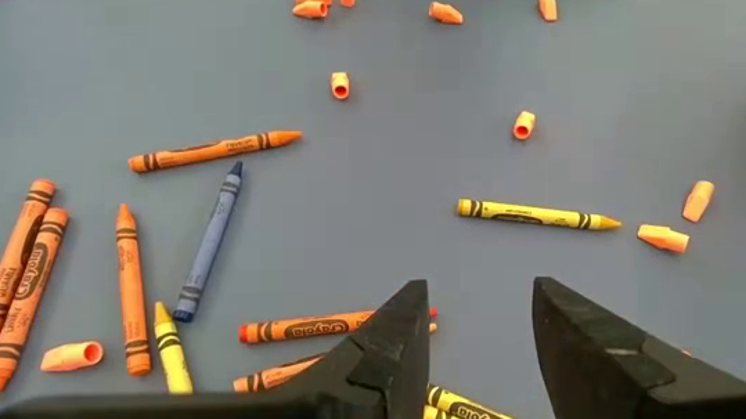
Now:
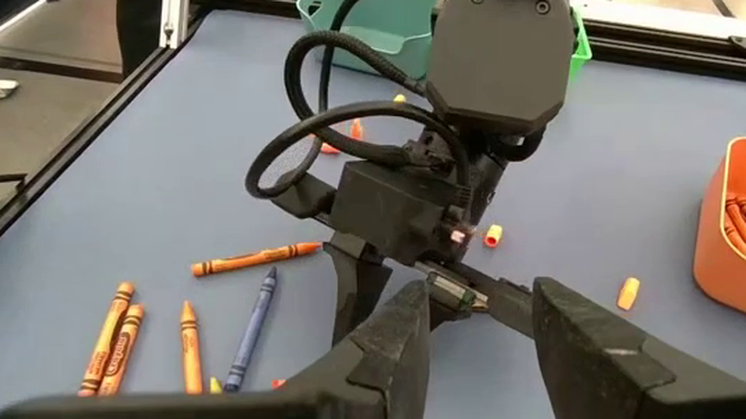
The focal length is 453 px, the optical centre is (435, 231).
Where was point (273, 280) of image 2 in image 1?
[237, 178]
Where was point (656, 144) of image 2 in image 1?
[733, 16]
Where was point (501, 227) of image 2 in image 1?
[534, 115]
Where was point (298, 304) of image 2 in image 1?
[270, 210]
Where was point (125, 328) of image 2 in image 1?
[40, 237]
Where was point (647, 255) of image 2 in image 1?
[721, 154]
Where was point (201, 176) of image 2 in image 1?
[145, 46]
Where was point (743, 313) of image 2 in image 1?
out of view
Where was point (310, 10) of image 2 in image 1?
out of view
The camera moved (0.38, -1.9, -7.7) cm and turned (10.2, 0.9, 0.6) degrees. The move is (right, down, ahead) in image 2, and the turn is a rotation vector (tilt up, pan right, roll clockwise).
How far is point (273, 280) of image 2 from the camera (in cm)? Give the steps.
Match in image 1: (237, 178)
Lens distortion: small
Corrected for the turn = (237, 178) rotated by (-10.2, -0.9, -0.6) degrees = (229, 261)
Disparity in x = 229 - 273 = -44 px
Pixels from centre = 229 - 435 = -206 px
Depth = (focal length * move right - pixels from centre * move ahead) / disparity = (453 * 0.38 - (-206) * (-7.7)) / (-44) = (172.14 - 1586.2) / (-44) = -1414.06 / (-44) = 32.1 cm
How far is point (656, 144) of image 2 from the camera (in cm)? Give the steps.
Match in image 1: (733, 16)
Lens distortion: small
Corrected for the turn = (733, 16) rotated by (-10.2, -0.9, -0.6) degrees = (703, 107)
Disparity in x = 703 - 656 = 47 px
Pixels from centre = 703 - 435 = 268 px
Depth = (focal length * move right - pixels from centre * move ahead) / disparity = (453 * 0.38 - 268 * (-7.7)) / 47 = (172.14 - (-2063.6)) / 47 = 2235.74 / 47 = 47.6 cm
